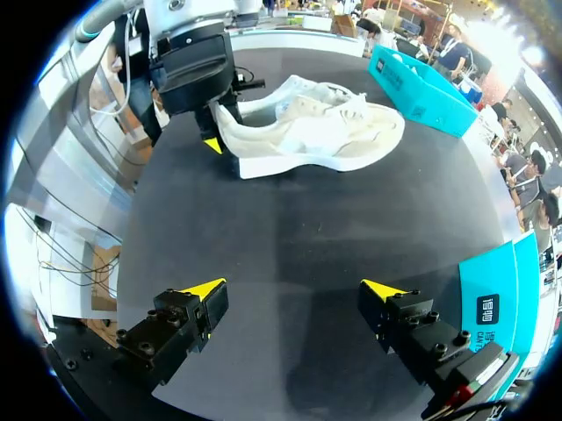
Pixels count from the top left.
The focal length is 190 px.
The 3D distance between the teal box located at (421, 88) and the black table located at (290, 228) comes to 487 mm.
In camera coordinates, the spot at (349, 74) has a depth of 503 mm.
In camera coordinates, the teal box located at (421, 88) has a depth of 302 mm.
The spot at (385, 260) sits 251 mm from the camera.
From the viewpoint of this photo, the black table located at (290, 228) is 264 mm away.
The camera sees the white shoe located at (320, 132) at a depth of 229 mm.
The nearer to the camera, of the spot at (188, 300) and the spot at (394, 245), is the spot at (188, 300).
